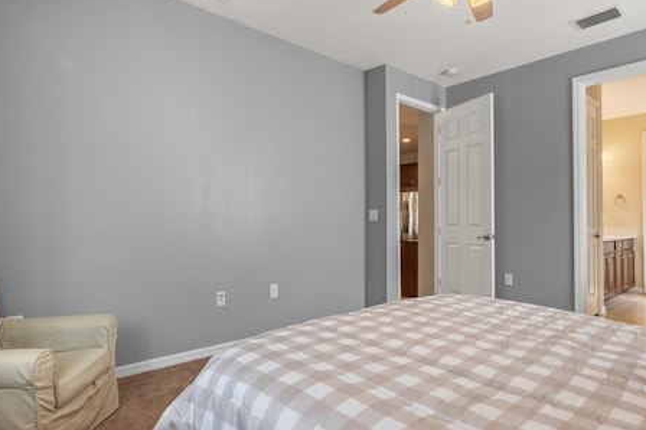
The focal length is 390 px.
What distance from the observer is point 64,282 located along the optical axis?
99.0 inches

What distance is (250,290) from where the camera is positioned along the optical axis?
11.0 feet

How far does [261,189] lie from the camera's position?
342 cm

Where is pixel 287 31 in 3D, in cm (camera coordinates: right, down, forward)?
(-30, -158, 342)

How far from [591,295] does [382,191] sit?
2319 mm

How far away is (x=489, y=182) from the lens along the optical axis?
12.7 feet

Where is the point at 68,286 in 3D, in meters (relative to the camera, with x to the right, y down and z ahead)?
(-1.59, 0.45, 2.53)

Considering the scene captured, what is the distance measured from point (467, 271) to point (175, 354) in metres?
2.89

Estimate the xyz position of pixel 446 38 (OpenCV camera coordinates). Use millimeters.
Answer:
(1094, -1561, 3459)

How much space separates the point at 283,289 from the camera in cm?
355

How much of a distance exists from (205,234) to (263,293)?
0.73 metres

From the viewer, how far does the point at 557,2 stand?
113 inches

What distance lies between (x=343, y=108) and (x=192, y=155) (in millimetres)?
1708

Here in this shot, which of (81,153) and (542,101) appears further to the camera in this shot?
(542,101)

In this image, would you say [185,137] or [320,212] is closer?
[185,137]

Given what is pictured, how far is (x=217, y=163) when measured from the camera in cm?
317

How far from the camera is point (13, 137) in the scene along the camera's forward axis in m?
2.38

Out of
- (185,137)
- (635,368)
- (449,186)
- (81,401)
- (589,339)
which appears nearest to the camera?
(635,368)

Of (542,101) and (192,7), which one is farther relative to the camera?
(542,101)

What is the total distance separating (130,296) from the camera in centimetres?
275

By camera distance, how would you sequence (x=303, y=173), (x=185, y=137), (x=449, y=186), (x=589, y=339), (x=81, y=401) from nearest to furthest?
(x=589, y=339), (x=81, y=401), (x=185, y=137), (x=303, y=173), (x=449, y=186)

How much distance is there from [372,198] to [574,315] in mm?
2667

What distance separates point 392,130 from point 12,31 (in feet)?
10.1
